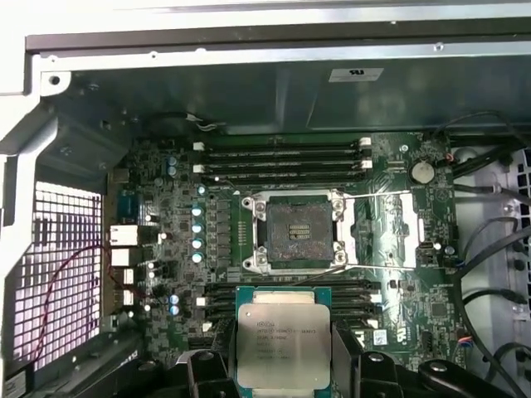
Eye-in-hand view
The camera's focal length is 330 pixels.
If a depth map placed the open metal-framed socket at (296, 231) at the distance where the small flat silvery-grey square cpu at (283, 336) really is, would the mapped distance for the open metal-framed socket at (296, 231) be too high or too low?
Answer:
too low
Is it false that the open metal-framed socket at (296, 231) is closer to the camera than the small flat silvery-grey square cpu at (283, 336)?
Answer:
yes
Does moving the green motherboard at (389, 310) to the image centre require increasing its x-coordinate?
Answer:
no
